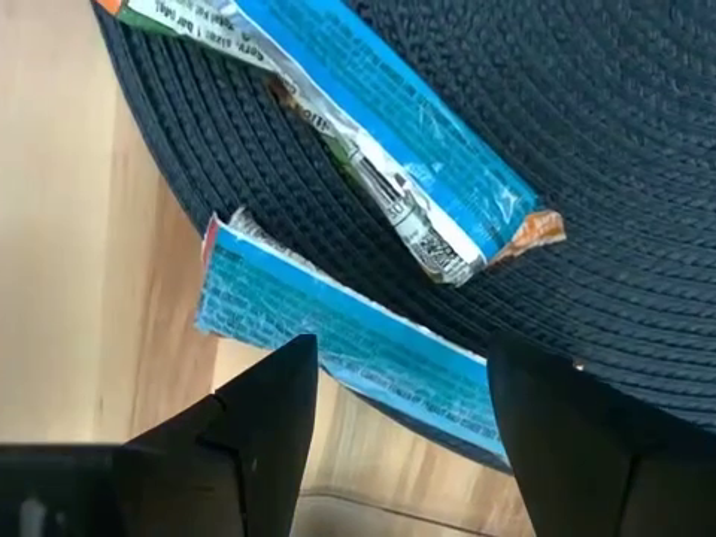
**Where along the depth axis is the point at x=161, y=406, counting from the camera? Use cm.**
18.3cm

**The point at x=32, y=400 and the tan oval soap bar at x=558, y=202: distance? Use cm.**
Not in view

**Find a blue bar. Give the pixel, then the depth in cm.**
x=328, y=343, 14.1cm

